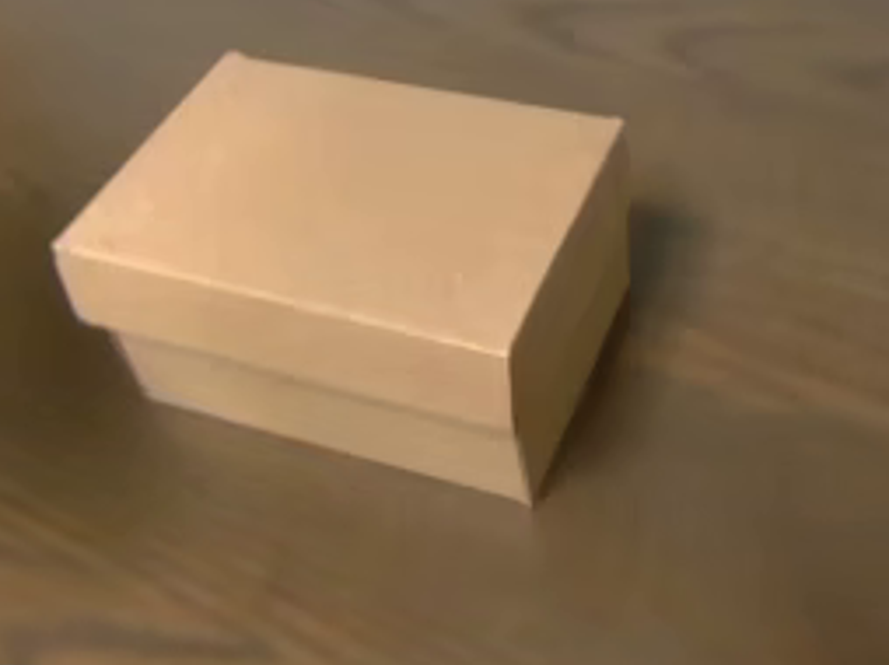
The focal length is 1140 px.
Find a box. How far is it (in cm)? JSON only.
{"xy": [344, 257], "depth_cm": 43.1}
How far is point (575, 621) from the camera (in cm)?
43.5
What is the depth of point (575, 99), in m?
0.65
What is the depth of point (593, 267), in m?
0.47
